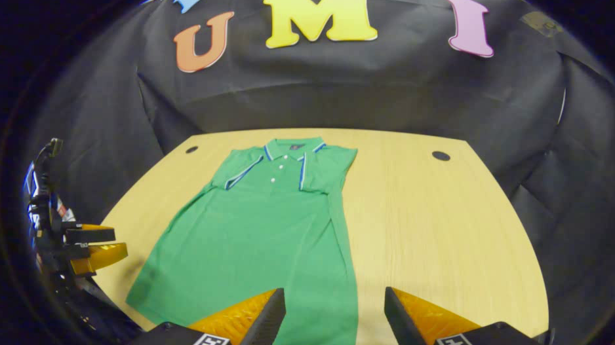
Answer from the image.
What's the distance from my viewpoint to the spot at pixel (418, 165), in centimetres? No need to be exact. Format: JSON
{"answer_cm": 48}

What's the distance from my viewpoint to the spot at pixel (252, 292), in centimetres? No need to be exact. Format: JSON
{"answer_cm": 25}

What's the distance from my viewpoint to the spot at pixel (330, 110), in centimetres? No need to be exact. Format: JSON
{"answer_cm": 68}

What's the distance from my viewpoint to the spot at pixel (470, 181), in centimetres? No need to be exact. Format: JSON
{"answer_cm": 40}

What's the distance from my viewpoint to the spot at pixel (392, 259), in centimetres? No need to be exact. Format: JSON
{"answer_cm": 27}

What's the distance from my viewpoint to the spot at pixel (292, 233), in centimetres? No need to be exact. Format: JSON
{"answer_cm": 34}

